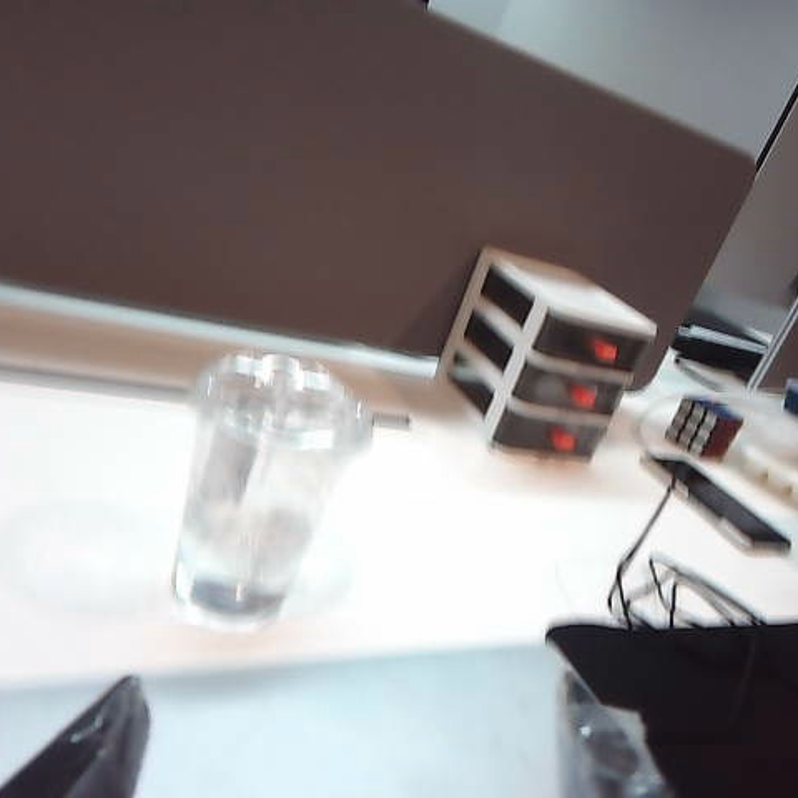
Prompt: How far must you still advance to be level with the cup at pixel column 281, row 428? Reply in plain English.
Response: The forward offset of the cup at pixel column 281, row 428 from the gripper's fingertips along the gripper's pointing direction is 24.6 centimeters.

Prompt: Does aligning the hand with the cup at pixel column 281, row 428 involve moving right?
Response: No

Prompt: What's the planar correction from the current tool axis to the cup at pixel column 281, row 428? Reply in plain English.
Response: To line the gripper up with the cup at pixel column 281, row 428 in its own frame, it should move 6.1 centimeters to the left and 10.8 centimeters down.

